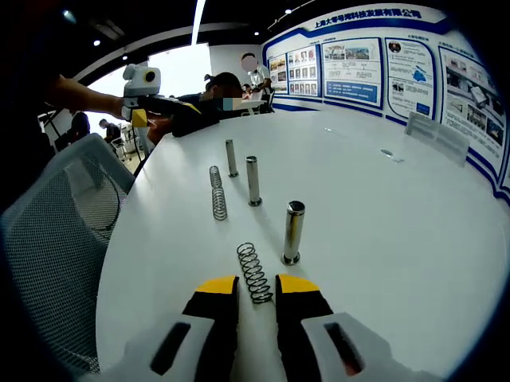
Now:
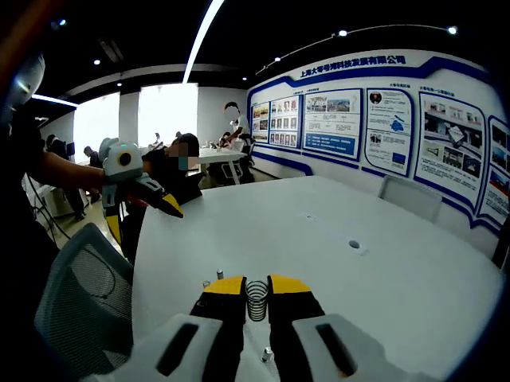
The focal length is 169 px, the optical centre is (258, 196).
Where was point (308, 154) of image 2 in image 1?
[330, 102]
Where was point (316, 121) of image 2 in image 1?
[336, 69]
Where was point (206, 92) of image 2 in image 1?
[218, 50]
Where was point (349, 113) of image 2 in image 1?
[369, 61]
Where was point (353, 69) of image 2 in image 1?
[368, 19]
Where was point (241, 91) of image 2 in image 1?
[254, 46]
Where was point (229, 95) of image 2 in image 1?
[242, 49]
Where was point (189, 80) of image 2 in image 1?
[198, 41]
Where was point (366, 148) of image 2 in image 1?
[389, 96]
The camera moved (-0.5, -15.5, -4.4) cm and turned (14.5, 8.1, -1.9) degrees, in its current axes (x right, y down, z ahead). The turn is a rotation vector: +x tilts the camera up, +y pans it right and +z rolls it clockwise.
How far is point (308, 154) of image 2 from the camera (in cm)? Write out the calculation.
Same point in image 1: (330, 102)
Lens distortion: too large to triangulate
Estimated depth ~ 284.0 cm
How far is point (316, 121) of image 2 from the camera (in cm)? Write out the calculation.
Same point in image 1: (336, 69)
Lens distortion: too large to triangulate
Estimated depth ~ 250.0 cm
